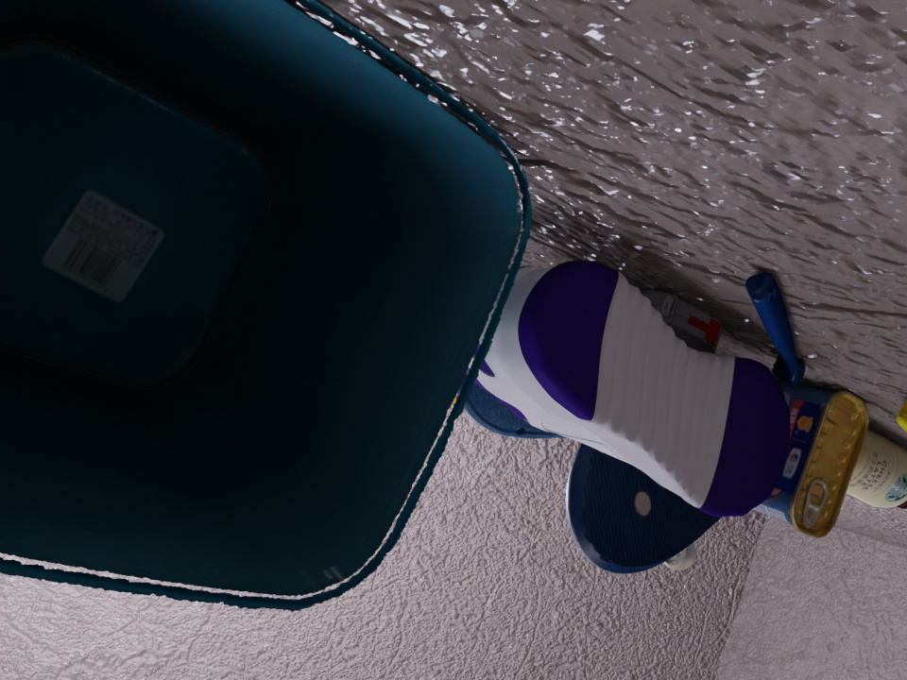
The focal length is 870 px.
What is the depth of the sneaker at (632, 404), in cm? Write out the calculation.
Opposite edges: (501, 312), (787, 455)
Real size across the view ≈ 18.1 cm
Apparent size = √((787 − 501)² + (455 − 312)²) = 320 px
Distance = focal length × real size / apparent size = 870 × 18.1 / 320 = 49.2 cm
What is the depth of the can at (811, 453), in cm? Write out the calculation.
Opposite edges: (833, 388), (807, 535)
Real size across the view ≈ 10.4 cm
Apparent size = √((833 − 807)² + (535 − 388)²) = 149 px
Distance = focal length × real size / apparent size = 870 × 10.4 / 149 = 60.7 cm
